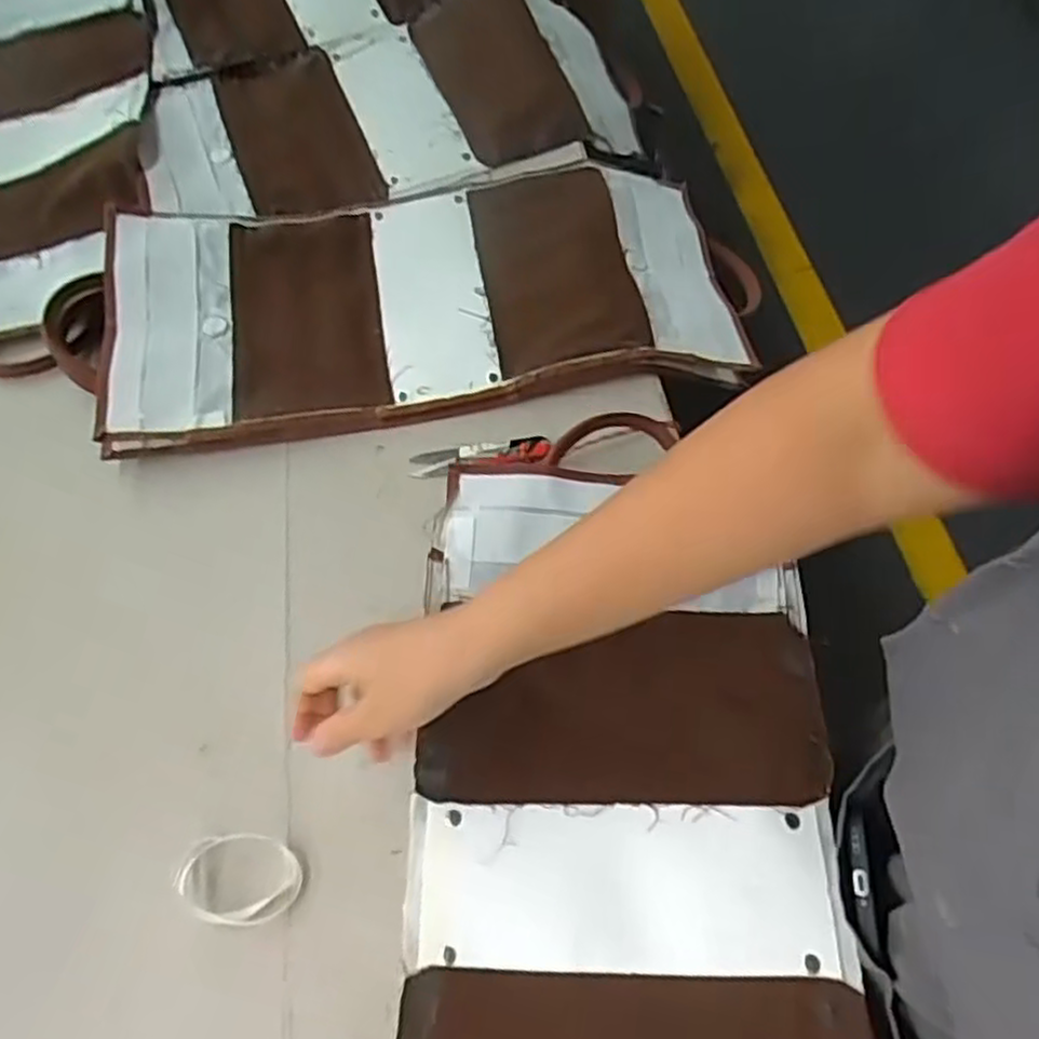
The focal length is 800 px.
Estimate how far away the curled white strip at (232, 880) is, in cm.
47.2
